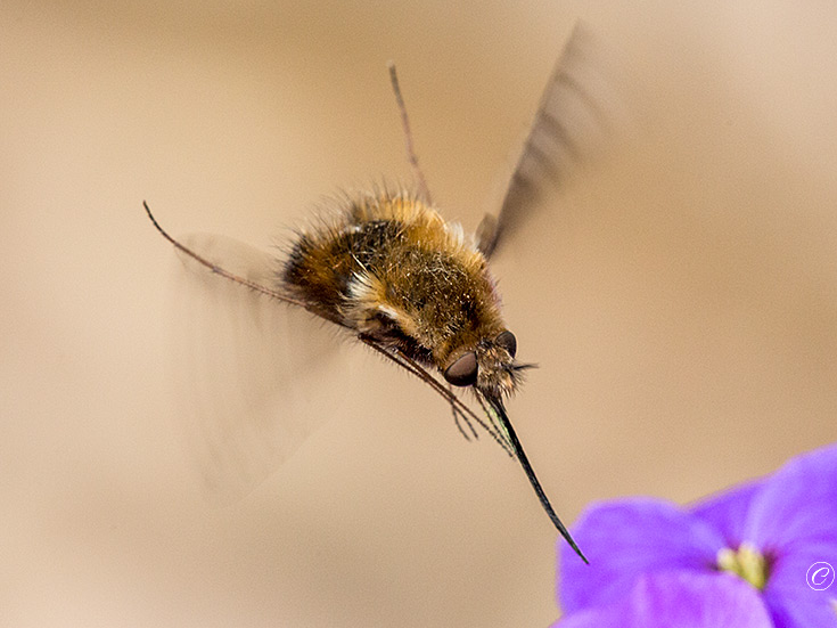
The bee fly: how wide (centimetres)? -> 1.4 centimeters.
